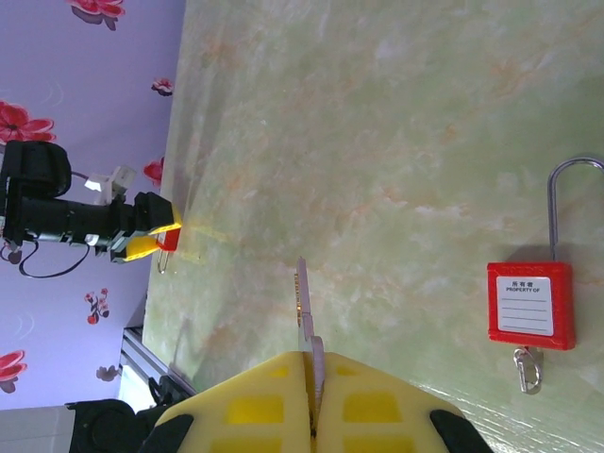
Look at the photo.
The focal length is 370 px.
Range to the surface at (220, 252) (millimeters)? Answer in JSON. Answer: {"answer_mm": 485}
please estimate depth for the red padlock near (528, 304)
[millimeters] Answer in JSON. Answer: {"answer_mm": 197}
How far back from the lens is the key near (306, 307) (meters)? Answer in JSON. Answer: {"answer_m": 0.101}
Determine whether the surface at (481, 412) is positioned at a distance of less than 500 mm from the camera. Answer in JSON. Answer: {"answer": true}
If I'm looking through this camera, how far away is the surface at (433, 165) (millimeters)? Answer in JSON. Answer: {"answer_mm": 271}
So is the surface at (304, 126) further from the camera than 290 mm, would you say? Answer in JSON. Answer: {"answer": true}
